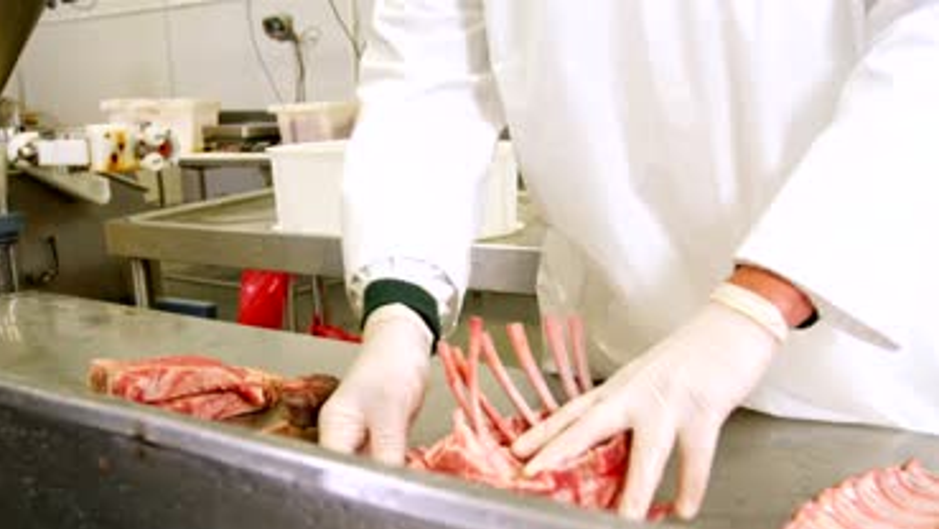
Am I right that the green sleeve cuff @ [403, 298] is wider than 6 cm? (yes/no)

yes

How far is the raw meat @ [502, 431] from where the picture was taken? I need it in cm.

139.9 cm

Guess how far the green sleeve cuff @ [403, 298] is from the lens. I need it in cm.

152.1 cm

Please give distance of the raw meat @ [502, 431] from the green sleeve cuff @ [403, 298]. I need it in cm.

19.8 cm

